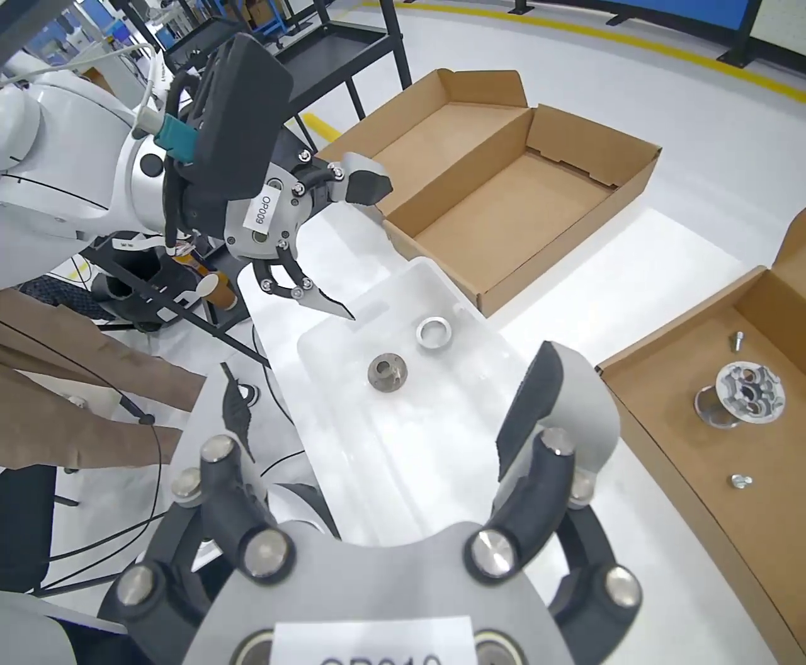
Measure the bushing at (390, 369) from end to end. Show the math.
Physical size ≈ 5.5 cm
Endpoints: (373, 387), (402, 358)
Size in the image = √((402 - 373)² + (387 - 358)²) = 41 px
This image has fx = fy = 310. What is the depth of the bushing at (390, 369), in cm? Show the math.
Distance from the camera = focal length · physical size / size in the image = 310 · 5.5 / 41 = 41.6 cm
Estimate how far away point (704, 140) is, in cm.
97.1
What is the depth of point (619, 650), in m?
0.24
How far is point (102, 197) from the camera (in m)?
0.21
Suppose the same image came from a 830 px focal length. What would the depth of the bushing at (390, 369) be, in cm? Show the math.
Distance from the camera = focal length · physical size / size in the image = 830 · 5.5 / 41 = 111.3 cm
